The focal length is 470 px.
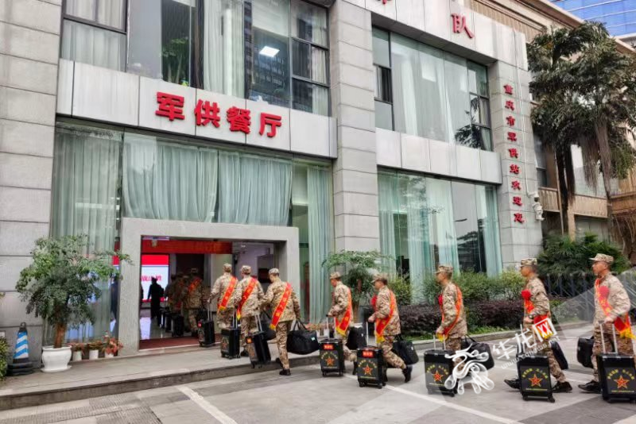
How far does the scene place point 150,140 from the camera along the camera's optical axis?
35.8 ft

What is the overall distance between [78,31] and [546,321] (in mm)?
10753

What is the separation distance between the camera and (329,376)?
8.23 meters

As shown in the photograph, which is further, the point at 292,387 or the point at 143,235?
the point at 143,235

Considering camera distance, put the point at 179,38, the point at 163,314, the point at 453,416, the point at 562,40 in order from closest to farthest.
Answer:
1. the point at 453,416
2. the point at 179,38
3. the point at 163,314
4. the point at 562,40

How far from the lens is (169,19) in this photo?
11.5 meters

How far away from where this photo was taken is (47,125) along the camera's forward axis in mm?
9344

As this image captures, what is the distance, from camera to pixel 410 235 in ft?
48.4

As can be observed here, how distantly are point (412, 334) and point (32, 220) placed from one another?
8.81 m

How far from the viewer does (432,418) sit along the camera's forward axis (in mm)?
5742

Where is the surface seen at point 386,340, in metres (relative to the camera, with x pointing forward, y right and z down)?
(7.57, 1.10, 2.06)

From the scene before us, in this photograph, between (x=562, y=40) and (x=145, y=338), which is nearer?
(x=145, y=338)

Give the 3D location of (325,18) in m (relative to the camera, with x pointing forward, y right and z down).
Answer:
(14.34, 0.23, -5.88)

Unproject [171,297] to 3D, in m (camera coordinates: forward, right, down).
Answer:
(14.94, -4.64, 2.71)

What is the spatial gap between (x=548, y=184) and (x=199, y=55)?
1663 centimetres

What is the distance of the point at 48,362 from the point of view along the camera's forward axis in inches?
323

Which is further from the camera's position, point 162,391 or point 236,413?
point 162,391

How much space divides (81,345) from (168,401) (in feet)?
11.3

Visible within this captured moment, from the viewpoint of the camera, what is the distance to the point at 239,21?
12.6m

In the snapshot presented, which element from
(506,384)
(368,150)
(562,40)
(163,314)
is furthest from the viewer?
(562,40)

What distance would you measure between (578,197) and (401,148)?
12.5 metres

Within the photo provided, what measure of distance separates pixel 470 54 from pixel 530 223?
262 inches

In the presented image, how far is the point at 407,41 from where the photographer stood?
52.5 feet
